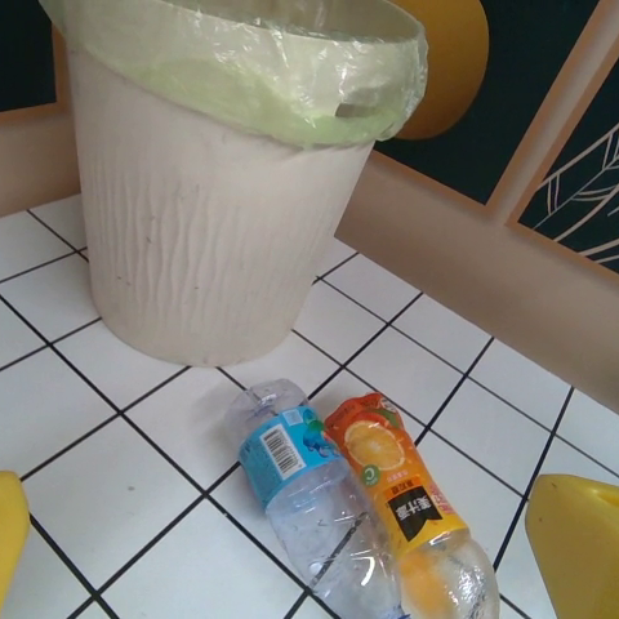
To nudge the orange juice bottle at (448, 579) with the gripper, which way should the gripper head, left or right, from the camera's view? Answer in JSON.
Answer:
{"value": "right"}
Suppose a fan blew on the orange juice bottle at (448, 579) from the side that faces the centre of the picture. Which way would it get pushed, left or right? Answer in JSON.
Answer:
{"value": "right"}
